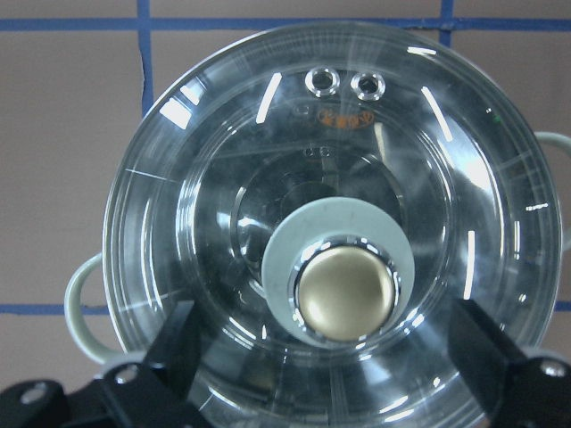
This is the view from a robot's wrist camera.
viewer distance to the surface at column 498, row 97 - 0.205 m
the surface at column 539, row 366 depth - 0.098 m
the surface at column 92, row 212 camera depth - 0.351 m
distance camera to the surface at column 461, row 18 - 0.331 m
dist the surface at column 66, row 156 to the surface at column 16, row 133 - 0.044 m
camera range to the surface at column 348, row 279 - 0.161 m
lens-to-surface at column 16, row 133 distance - 0.342 m
